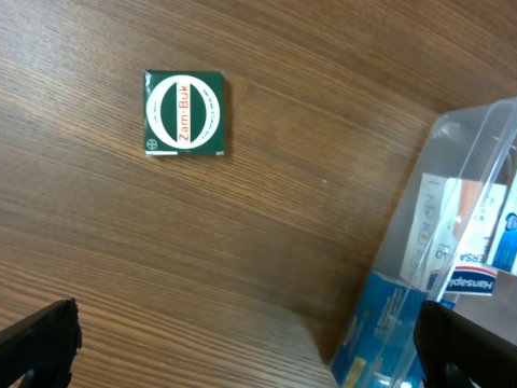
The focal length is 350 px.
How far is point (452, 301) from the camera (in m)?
0.33
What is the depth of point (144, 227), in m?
0.31
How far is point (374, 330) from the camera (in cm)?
31.5
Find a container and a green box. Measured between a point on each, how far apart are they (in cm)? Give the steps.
Container: pixel (472, 150), depth ≈ 27.3 cm
Green box: pixel (182, 107), depth ≈ 27.7 cm
Difference across the image ≈ 23.1 cm
Depth difference = 27.7 - 27.3 = 0.4 cm
Total distance = √(difference across the image² + depth difference²) = √(23.1² + 0.4²) = 23.1 cm
